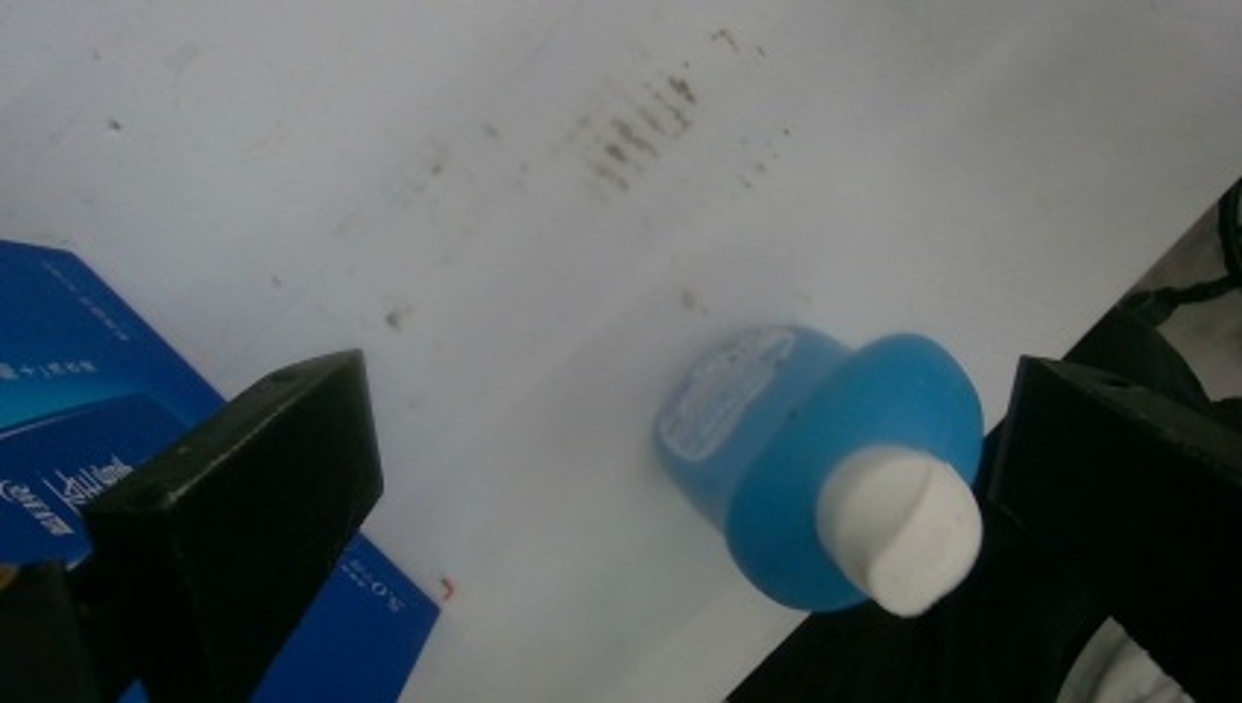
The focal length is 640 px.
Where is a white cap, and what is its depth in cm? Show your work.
Pixel: (897, 519)
Opposite edges: (848, 575), (953, 469)
Apparent span = √((953 − 848)² + (575 − 469)²) = 149 px
Real span ≈ 3.2 cm
Depth = focal length × real span / apparent span = 640 × 3.2 / 149 = 13.7 cm
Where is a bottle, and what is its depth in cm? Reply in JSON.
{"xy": [821, 434], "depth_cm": 15.5}
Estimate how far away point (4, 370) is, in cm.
20.4
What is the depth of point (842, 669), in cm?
44.2
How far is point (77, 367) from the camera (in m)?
0.23
